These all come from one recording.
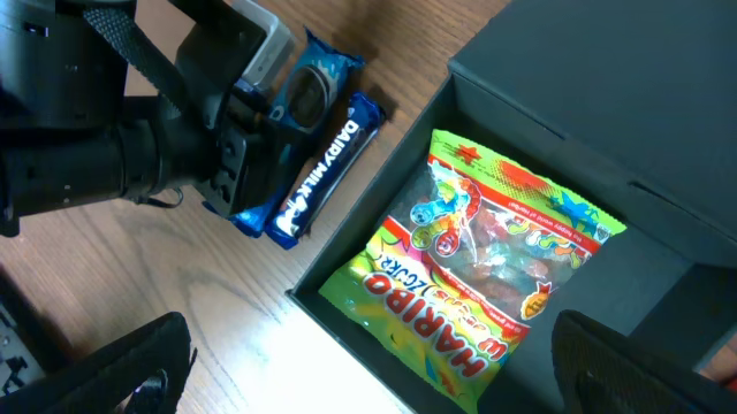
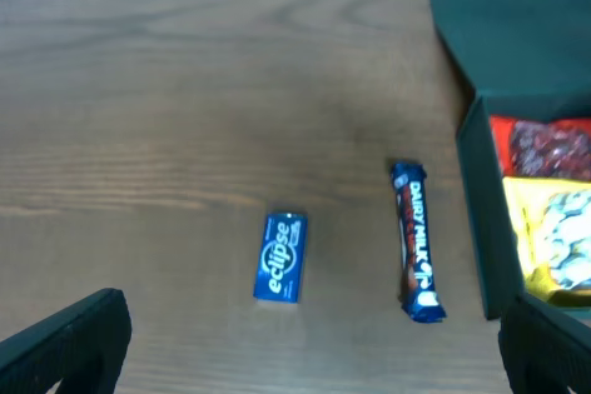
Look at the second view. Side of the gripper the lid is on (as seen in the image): right
